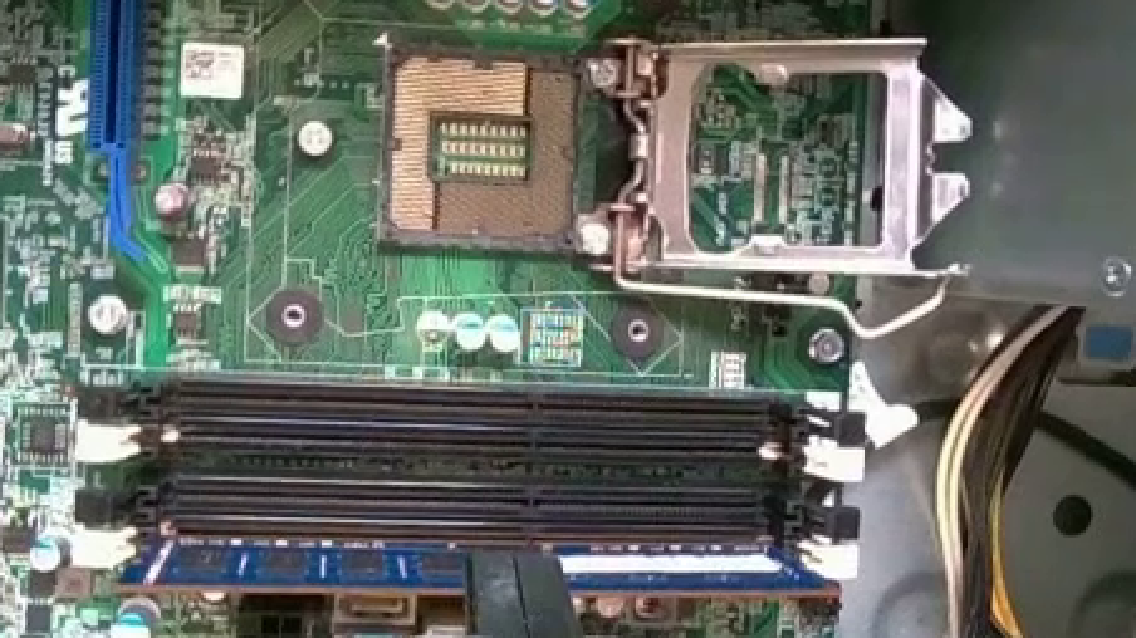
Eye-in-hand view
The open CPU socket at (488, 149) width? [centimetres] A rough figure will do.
That'd be about 4 cm.
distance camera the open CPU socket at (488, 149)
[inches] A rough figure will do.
Roughly 8 in.
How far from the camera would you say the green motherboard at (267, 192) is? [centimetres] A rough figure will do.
21 cm, roughly.
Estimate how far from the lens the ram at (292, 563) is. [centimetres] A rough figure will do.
I'd say 20 cm.
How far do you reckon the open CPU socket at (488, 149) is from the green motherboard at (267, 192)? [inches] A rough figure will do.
Roughly 2 in in a straight line.
